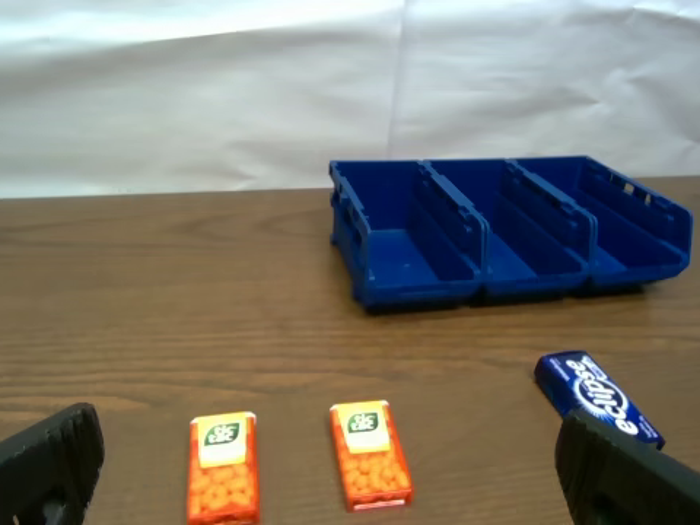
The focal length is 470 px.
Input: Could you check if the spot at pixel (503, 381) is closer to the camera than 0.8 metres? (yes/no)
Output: yes
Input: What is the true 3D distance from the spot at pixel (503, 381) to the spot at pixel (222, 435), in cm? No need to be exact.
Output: Best guess: 20 centimetres.
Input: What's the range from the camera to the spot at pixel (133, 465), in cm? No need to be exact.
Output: Roughly 27 centimetres from the viewpoint.
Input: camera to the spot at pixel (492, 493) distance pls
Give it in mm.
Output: It's roughly 273 millimetres from the lens.
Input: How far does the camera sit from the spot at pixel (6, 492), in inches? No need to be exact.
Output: 3 inches or so.
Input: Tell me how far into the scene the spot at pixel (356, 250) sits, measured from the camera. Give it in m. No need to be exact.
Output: Somewhere near 0.41 metres.
